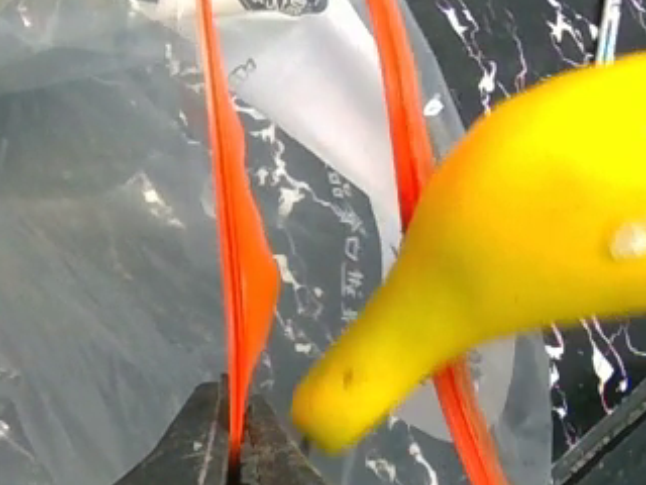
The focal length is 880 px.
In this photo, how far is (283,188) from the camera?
0.413m

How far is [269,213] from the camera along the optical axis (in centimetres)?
40.6

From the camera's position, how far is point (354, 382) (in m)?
0.122

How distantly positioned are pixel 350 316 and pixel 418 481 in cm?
8.7

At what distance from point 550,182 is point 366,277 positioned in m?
0.319

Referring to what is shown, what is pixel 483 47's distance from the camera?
0.518 m

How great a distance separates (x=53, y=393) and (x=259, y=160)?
204mm

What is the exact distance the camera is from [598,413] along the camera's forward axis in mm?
504

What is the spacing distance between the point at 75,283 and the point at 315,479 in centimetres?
13.9

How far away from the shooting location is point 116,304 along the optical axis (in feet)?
0.740

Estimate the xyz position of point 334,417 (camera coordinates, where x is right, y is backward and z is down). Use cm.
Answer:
(0.1, -12.2, 2.5)

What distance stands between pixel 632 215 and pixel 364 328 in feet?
0.124

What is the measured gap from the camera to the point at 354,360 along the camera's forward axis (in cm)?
12.2

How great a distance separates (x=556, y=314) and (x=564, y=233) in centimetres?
1.1

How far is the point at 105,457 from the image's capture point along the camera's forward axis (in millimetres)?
228

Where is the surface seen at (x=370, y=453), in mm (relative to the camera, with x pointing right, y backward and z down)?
(21, -407, 99)

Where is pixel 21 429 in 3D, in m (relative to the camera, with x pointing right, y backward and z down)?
(-0.080, -0.221, 0.049)

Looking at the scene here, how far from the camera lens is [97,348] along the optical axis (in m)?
0.226
